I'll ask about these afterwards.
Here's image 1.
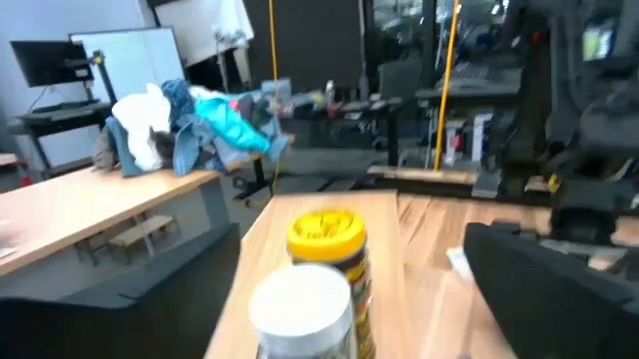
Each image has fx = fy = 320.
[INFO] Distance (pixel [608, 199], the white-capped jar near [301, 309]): 342mm
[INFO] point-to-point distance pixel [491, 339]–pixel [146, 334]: 478mm
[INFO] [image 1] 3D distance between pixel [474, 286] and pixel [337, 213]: 410mm
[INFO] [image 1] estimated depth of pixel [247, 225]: 2623mm
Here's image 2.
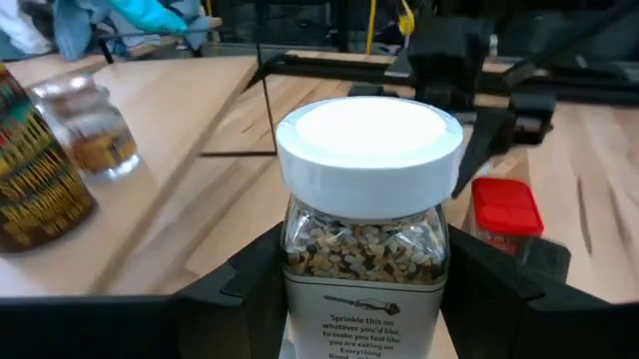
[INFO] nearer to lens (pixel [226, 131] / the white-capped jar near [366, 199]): the white-capped jar near [366, 199]
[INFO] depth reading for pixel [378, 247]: 78mm
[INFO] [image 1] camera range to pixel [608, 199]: 315mm
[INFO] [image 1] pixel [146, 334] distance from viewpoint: 62mm
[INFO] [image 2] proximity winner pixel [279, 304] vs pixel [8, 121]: pixel [279, 304]
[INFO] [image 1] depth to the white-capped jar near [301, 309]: 139mm
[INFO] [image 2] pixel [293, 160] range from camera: 74mm
